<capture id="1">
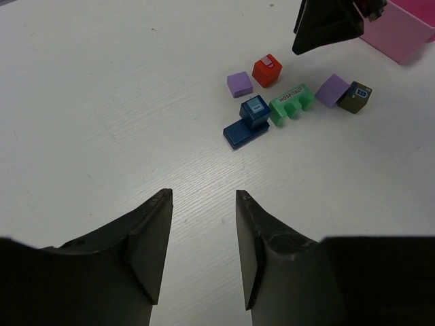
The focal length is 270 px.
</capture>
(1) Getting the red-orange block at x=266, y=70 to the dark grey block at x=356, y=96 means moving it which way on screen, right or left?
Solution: Right
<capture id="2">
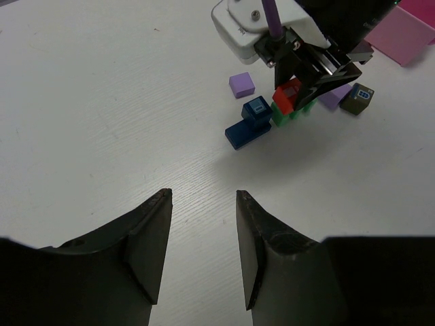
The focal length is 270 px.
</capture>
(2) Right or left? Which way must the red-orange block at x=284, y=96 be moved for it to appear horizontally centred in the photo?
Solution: Left
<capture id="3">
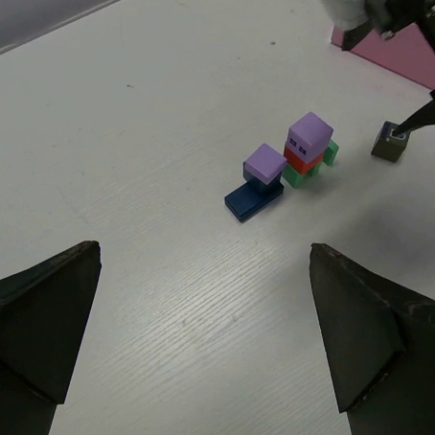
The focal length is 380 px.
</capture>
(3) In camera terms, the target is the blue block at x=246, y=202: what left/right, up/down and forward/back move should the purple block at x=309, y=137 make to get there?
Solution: Left 53 millimeters, then down 58 millimeters, then forward 60 millimeters
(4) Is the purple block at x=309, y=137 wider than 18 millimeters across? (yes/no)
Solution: Yes
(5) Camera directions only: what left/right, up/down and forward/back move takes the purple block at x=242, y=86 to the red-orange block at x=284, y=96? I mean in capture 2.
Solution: Right 42 millimeters, then down 34 millimeters, then back 73 millimeters
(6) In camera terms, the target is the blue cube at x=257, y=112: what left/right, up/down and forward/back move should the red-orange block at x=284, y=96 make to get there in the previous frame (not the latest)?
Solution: Left 28 millimeters, then down 14 millimeters, then forward 26 millimeters
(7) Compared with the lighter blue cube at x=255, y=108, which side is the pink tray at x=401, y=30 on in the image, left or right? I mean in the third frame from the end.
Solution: Right
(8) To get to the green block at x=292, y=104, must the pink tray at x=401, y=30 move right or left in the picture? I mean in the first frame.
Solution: Left
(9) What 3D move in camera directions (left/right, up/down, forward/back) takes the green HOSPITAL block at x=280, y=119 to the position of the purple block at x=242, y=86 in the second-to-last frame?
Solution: Left 51 millimeters, then up 52 millimeters, then forward 21 millimeters
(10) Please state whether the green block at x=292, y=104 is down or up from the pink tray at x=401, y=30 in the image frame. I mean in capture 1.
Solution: Down
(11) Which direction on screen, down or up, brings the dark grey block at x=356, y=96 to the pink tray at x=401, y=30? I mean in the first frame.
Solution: Up
